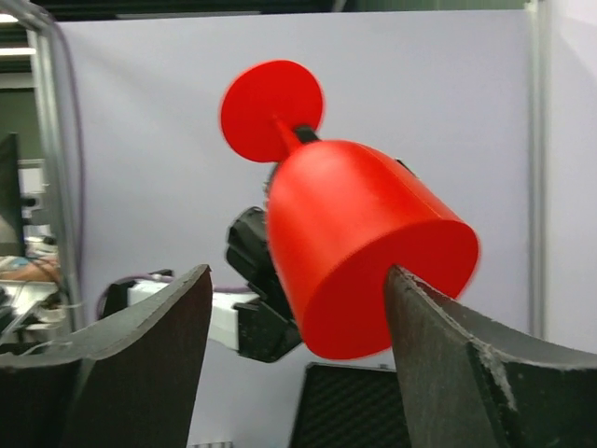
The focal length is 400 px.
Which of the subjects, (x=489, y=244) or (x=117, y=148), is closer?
(x=117, y=148)

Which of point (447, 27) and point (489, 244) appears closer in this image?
point (447, 27)

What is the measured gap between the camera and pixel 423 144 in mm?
871

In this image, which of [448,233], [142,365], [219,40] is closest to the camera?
[142,365]

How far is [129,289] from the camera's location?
1.711ft

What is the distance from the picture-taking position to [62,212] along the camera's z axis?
0.783m

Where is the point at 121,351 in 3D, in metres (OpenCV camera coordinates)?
(-0.033, 0.024, 0.074)

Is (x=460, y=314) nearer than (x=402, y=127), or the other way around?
(x=460, y=314)

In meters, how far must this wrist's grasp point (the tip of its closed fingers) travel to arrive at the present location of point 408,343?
0.050

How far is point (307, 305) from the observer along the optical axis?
15.4 cm

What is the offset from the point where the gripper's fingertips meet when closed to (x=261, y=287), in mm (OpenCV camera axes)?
(-39, 50, 280)

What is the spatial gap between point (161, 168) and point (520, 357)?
83.8 centimetres

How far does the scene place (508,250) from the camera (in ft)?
2.986

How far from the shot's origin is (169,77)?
2.668 ft

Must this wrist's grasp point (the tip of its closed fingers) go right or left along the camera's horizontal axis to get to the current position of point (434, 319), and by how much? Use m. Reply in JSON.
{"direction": "right", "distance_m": 0.032}

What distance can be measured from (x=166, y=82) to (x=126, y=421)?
0.838 meters

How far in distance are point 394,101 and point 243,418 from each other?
773 mm

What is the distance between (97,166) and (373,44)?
62.3 cm

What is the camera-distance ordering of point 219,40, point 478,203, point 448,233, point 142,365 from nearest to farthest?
point 142,365 < point 448,233 < point 219,40 < point 478,203

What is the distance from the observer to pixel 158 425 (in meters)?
0.093

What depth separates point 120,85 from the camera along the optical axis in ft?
2.651

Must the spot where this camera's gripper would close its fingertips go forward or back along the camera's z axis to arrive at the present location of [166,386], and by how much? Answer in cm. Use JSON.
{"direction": "back", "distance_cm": 5.1}

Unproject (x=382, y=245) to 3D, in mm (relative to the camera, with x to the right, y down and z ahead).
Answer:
(31, 8, 148)

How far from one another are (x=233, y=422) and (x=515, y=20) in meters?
1.077

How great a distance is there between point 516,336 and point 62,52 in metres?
0.938

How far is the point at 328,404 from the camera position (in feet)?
2.646

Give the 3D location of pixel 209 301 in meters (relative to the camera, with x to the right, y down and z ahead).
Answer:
(-0.031, 0.027, 0.141)
